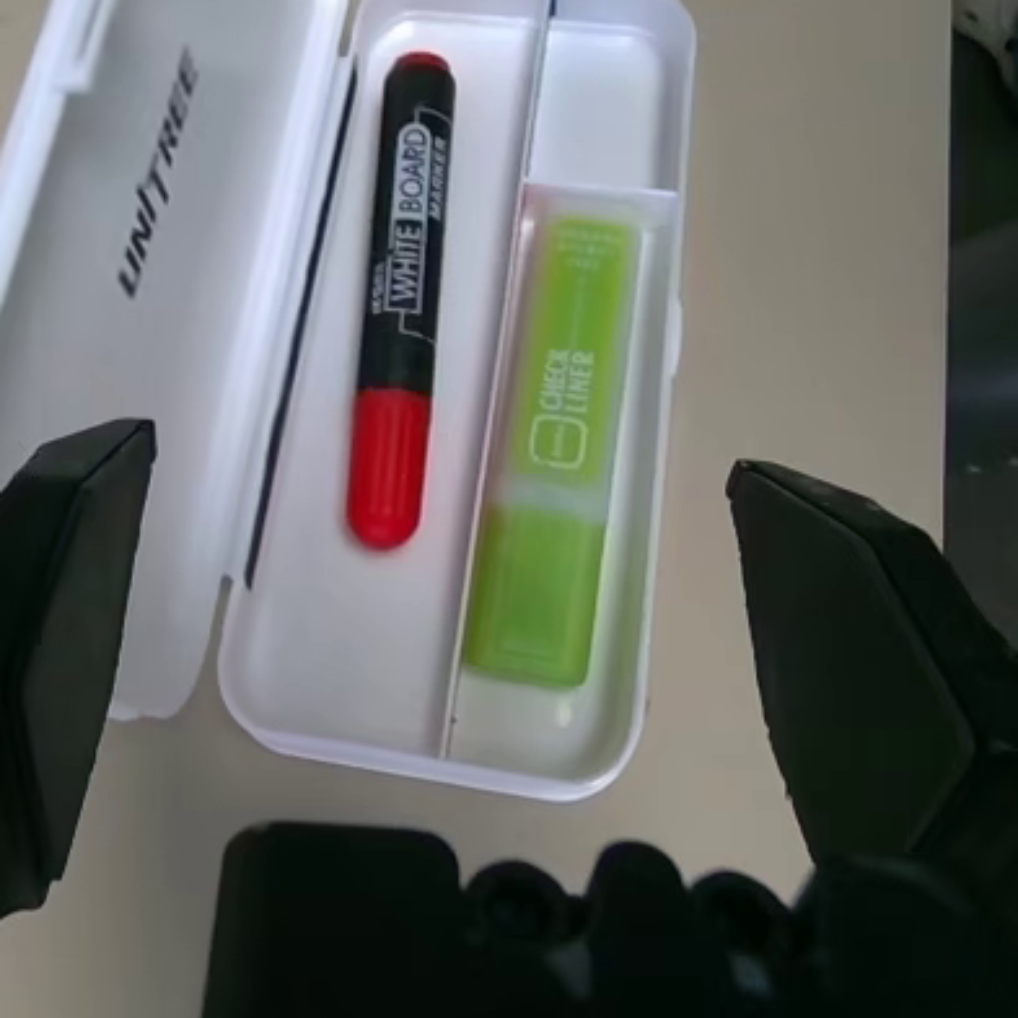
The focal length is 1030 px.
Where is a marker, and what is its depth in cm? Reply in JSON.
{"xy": [415, 125], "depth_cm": 25.0}
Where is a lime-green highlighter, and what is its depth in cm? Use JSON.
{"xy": [542, 529], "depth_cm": 21.4}
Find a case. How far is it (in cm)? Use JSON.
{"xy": [161, 270], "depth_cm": 20.3}
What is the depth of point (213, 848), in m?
0.21
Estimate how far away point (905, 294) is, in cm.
23.9
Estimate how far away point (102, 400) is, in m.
0.18
